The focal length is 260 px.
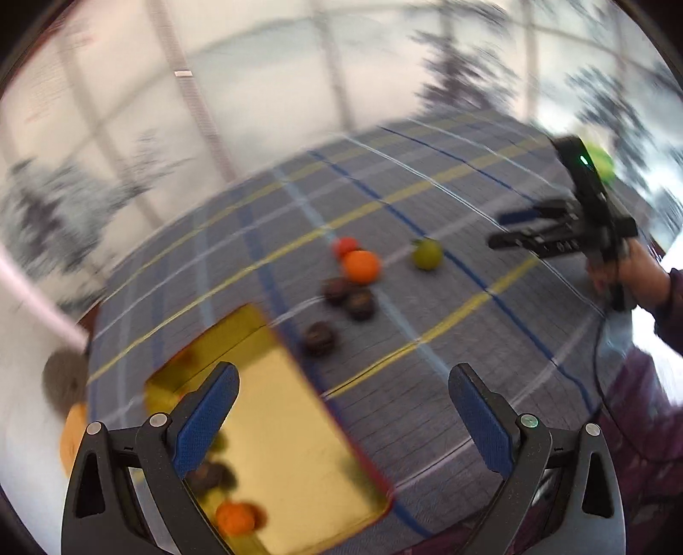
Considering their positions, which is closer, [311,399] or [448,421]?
[448,421]

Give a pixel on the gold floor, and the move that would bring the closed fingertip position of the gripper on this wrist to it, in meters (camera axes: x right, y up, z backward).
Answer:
(282, 427), offset (-0.061, -0.106, -0.105)

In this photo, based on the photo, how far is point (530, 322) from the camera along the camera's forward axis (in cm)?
23.8

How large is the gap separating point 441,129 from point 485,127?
0.150 metres

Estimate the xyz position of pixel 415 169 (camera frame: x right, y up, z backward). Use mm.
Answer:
(143, 235, -465)

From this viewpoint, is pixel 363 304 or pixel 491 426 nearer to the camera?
pixel 491 426

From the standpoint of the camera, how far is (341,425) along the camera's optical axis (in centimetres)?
22.7

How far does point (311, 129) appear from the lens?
2.959ft

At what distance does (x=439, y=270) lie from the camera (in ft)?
1.017

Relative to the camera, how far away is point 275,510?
0.181 meters

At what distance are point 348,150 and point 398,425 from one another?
0.588 metres

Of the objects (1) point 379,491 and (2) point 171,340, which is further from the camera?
(2) point 171,340

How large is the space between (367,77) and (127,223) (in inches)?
49.30

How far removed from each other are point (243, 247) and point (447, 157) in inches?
17.82

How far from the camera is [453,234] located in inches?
13.46

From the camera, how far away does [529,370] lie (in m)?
0.209

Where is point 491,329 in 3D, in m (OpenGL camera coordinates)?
(0.160, -0.044, -0.248)

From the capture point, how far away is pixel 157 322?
0.369 m
